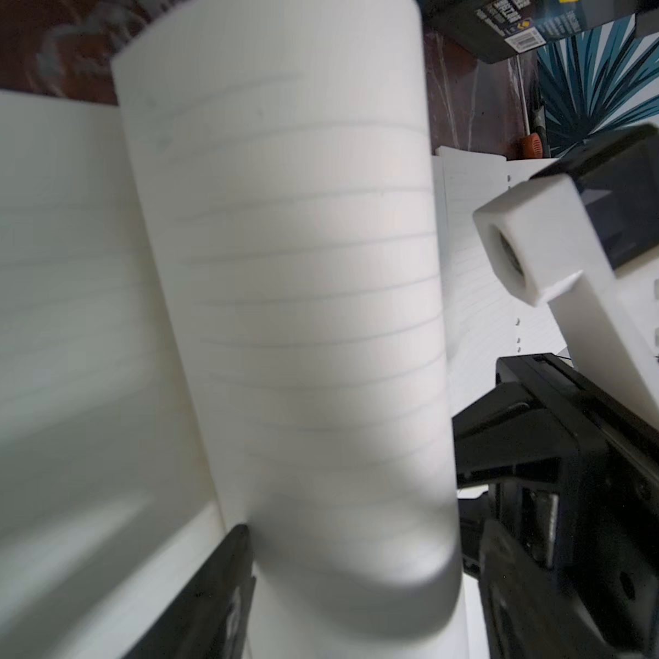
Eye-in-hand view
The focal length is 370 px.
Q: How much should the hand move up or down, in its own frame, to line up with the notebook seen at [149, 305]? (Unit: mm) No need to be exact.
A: 50 up
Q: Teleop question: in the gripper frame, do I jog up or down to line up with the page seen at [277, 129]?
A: up
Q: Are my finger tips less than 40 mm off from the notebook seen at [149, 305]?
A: no
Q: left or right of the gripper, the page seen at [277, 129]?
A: left
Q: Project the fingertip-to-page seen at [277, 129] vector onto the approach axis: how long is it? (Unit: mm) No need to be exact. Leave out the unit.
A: 10
